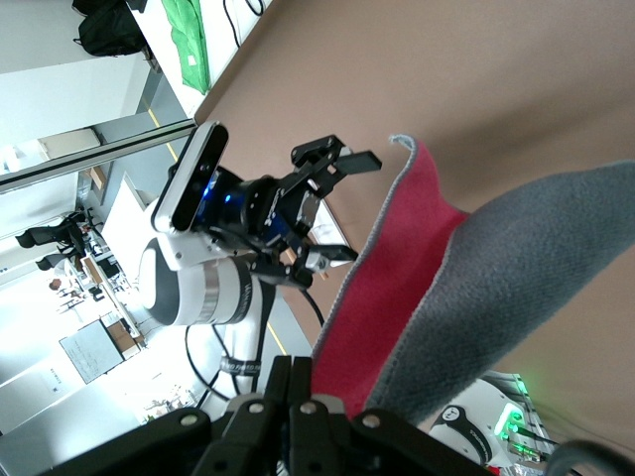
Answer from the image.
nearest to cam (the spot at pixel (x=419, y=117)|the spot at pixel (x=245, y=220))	the spot at pixel (x=245, y=220)
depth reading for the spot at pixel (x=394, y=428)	0.106 m
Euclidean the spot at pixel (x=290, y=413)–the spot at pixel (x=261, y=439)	0.019 m
